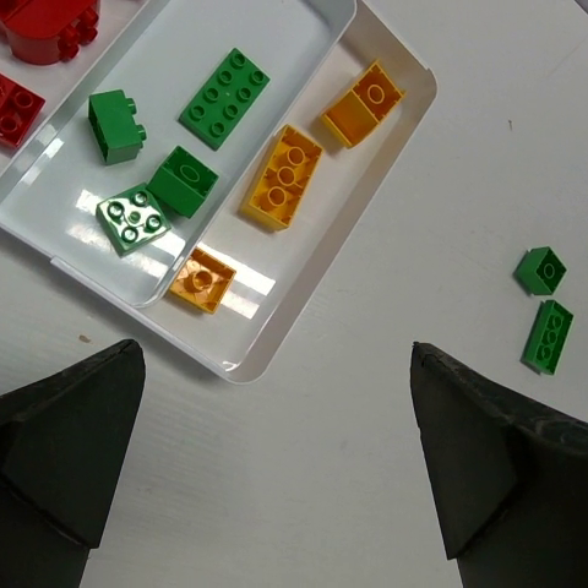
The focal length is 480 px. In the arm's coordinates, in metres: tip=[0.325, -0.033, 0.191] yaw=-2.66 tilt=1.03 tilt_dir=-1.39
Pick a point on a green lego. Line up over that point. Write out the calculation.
Green lego: at (218, 107)
Where the gripper would land: (176, 344)
Offset right in the image ≈ 0.028 m
Offset up in the image ≈ 0.156 m
Image right, in the arm's axes = (cos(yaw), sin(yaw)) = (cos(-2.66), sin(-2.66)) = (-0.886, -0.463)
Image up, in the arm's axes = (-sin(yaw), cos(yaw)) = (0.463, -0.886)
Move = offset right · image right + offset up · image up = 0.028 · (-0.886, -0.463) + 0.156 · (0.463, -0.886) = (0.047, -0.151) m
Goal = tip + move = (0.325, -0.033) + (0.047, -0.151) = (0.372, -0.184) m
Distance to move = √(0.047² + (-0.151)²) = 0.158 m
Already lined up (within 0.02 m)? 0.158 ≥ 0.02, so no
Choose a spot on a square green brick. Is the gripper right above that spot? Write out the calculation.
Square green brick: at (542, 270)
Where the gripper would land: (176, 344)
Offset right in the image ≈ 0.327 m
Offset up in the image ≈ 0.065 m
Image right, in the arm's axes = (cos(yaw), sin(yaw)) = (cos(-2.66), sin(-2.66)) = (-0.886, -0.463)
Image up, in the arm's axes = (-sin(yaw), cos(yaw)) = (0.463, -0.886)
Move = offset right · image right + offset up · image up = 0.327 · (-0.886, -0.463) + 0.065 · (0.463, -0.886) = (-0.260, -0.209) m
Goal = tip + move = (0.325, -0.033) + (-0.260, -0.209) = (0.065, -0.242) m
Distance to move = √((-0.260)² + (-0.209)²) = 0.334 m
Lined up (within 0.02 m)? 0.334 ≥ 0.02, so no
